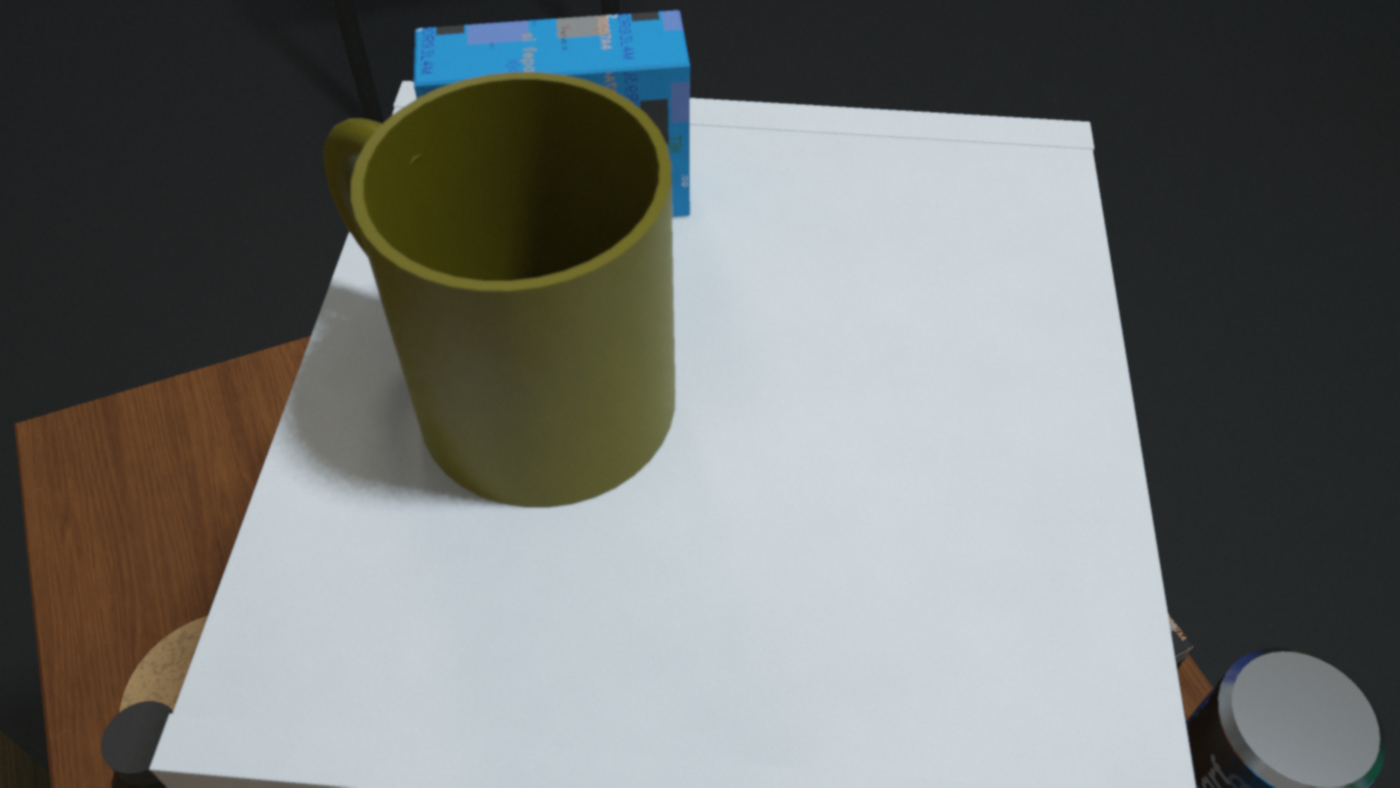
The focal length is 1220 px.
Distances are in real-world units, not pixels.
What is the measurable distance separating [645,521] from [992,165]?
193 mm

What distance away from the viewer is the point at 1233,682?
0.506 metres

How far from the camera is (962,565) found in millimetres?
340

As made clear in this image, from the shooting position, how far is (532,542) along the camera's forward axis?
344 millimetres

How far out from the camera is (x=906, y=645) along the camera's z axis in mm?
325

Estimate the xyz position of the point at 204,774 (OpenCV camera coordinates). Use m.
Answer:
(-0.123, 0.095, 0.303)

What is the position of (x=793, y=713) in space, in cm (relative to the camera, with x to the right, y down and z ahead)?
(2.4, 8.2, 31.3)

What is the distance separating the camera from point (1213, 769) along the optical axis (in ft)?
1.679

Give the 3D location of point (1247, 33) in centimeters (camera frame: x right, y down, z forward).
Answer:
(92.2, -60.7, 204.8)

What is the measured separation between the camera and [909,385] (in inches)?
14.90

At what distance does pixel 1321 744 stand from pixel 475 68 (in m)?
0.417

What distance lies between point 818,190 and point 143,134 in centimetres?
174.0

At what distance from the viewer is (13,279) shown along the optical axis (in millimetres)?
1696

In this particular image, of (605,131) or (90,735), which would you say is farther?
(90,735)

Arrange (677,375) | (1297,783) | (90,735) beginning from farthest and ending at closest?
(90,735), (1297,783), (677,375)

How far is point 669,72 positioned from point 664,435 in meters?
0.111

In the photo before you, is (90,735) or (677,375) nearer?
(677,375)

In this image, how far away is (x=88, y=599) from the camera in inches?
26.08

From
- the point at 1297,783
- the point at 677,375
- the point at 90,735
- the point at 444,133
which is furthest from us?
the point at 90,735

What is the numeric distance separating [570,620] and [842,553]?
78 millimetres

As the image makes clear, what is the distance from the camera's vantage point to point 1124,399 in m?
0.375

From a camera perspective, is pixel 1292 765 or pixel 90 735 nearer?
pixel 1292 765

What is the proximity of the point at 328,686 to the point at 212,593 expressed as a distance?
1.274ft
